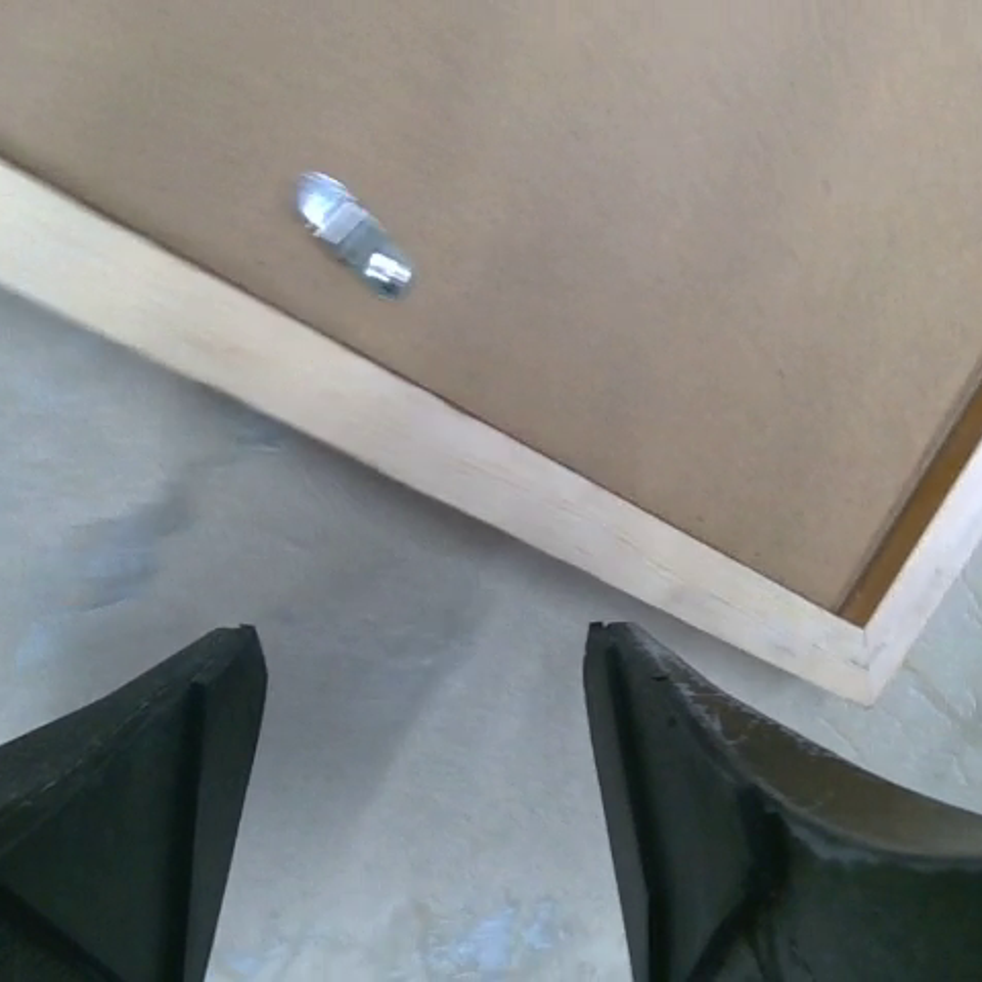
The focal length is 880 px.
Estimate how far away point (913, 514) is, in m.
0.184
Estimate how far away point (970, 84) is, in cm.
16.3
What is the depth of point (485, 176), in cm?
14.3
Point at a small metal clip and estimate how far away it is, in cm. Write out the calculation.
Pixel: (361, 244)
Edges: (301, 180), (406, 292)
Apparent size = sqrt((406 - 301)**2 + (292 - 180)**2) = 154 px
True size ~ 2.4 cm
Distance from the camera = focal length * true size / apparent size = 880 * 2.4 / 154 = 13.7 cm
